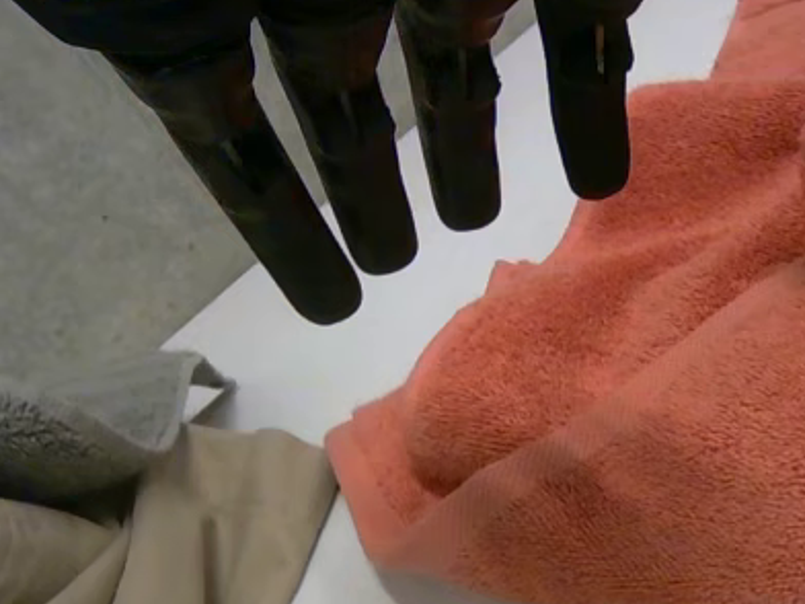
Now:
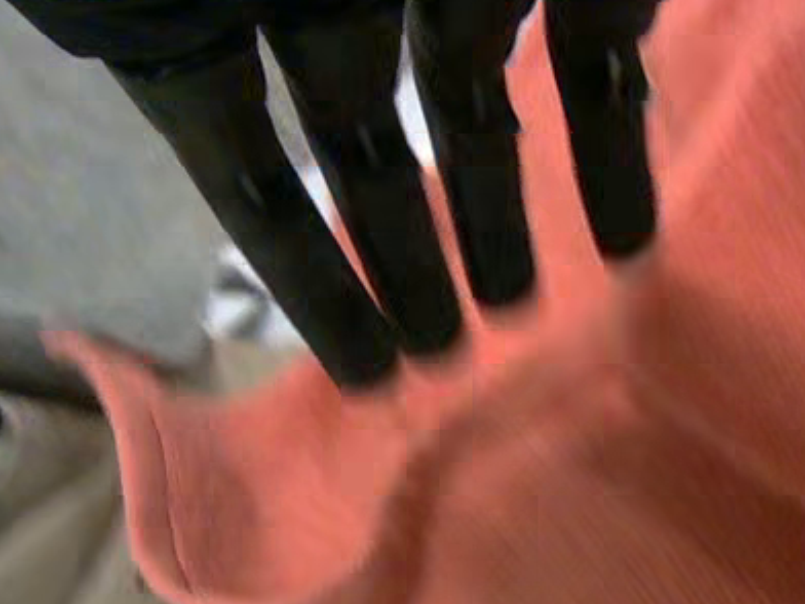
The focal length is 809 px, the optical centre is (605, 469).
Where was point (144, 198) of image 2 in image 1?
[86, 283]
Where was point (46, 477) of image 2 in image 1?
[27, 584]
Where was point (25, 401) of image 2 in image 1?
[5, 500]
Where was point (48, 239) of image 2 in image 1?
out of view
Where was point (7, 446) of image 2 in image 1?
out of view
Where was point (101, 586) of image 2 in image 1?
out of view
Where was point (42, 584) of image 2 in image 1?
out of view
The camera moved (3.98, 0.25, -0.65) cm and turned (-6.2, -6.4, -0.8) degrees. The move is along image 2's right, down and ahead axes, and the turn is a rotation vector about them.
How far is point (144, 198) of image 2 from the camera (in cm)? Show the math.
Match in image 1: (86, 283)
Lens distortion: small
With the camera's turn undone = (86, 283) rotated by (6.2, 6.4, 0.8) degrees = (195, 196)
Shift in x = 195 - 144 = 51 px
Pixels from centre = 195 - 605 = -410 px
Depth = (focal length * move right - pixels from centre * move ahead) / shift = (809 * 3.98 - (-410) * (-0.65)) / 51 = (3219.82 - 266.5) / 51 = 2953.32 / 51 = 57.9 cm
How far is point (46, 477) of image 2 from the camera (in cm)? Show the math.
Match in image 1: (27, 584)
Lens distortion: small
With the camera's turn undone = (27, 584) rotated by (6.2, 6.4, 0.8) degrees = (157, 484)
Shift in x = 157 - 46 = 111 px
Pixels from centre = 157 - 605 = -448 px
Depth = (focal length * move right - pixels from centre * move ahead) / shift = (809 * 3.98 - (-448) * (-0.65)) / 111 = (3219.82 - 291.2) / 111 = 2928.62 / 111 = 26.4 cm
